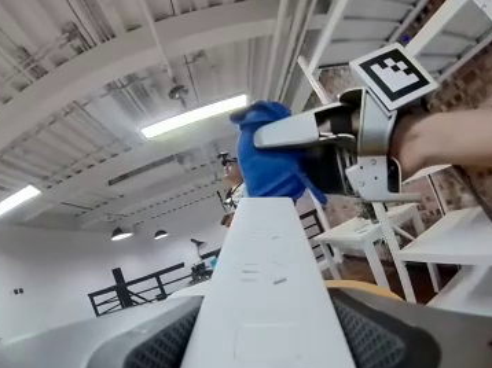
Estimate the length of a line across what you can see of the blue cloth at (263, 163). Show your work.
Physical size ≈ 6.4 cm
Edge pixels: (242, 173), (297, 149)
Apparent size = √((297 - 242)² + (173 - 149)²) = 60 px
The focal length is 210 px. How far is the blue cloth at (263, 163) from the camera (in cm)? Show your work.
Distance = focal length × physical size / apparent size = 210 × 6.4 / 60 = 22.4 cm
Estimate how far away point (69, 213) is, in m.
3.583
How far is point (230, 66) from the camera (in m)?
2.229
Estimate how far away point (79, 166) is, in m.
2.643
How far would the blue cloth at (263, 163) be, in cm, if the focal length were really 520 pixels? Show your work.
Distance = focal length × physical size / apparent size = 520 × 6.4 / 60 = 55.5 cm
